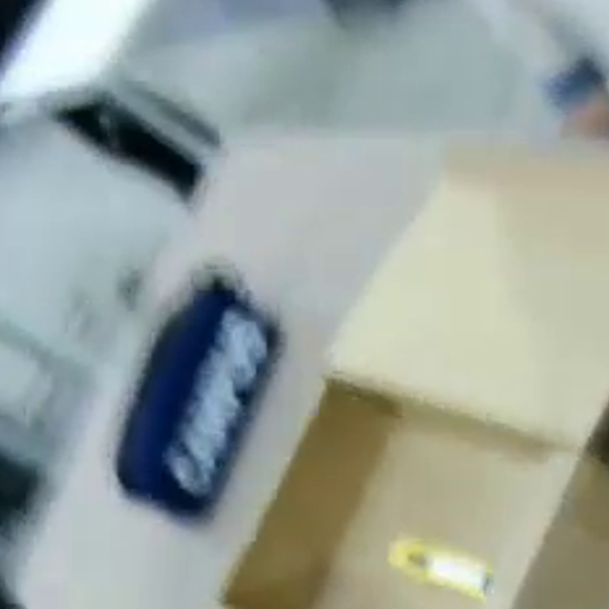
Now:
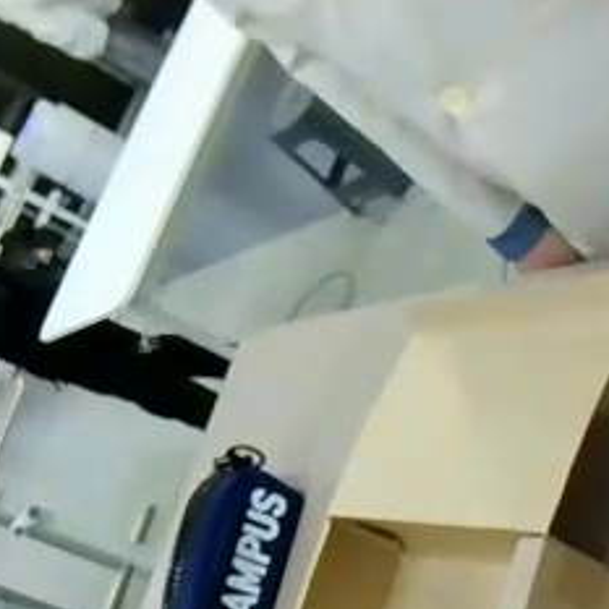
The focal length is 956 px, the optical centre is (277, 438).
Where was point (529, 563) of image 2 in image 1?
[558, 479]
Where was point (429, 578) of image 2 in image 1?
[422, 458]
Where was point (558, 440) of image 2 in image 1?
out of view
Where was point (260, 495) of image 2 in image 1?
[237, 325]
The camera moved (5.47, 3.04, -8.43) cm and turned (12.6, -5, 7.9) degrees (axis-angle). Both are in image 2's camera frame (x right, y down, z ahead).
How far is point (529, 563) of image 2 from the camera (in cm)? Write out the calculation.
Match in image 1: (558, 479)
Lens distortion: too large to triangulate
Estimated depth: about 54.8 cm
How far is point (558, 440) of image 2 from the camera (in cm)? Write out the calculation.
Match in image 1: out of view, so can't triangulate
Estimated depth: about 58.3 cm
